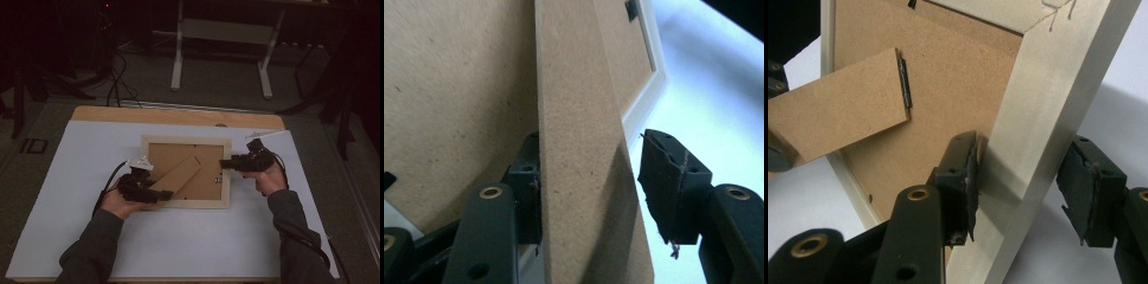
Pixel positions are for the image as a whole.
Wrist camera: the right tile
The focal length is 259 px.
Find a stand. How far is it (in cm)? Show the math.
Pixel: (831, 112)
Endpoints: (816, 80), (845, 147)
Span in the image = sqrt((845 - 816)^2 + (147 - 80)^2) = 73 px
Actual span: about 5.2 cm
Depth = focal length * actual span / span in the image = 259 * 5.2 / 73 = 18.4 cm
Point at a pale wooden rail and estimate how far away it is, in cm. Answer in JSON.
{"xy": [1039, 135], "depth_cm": 8.0}
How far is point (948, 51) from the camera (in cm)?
12.7
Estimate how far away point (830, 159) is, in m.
0.283
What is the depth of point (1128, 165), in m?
0.177
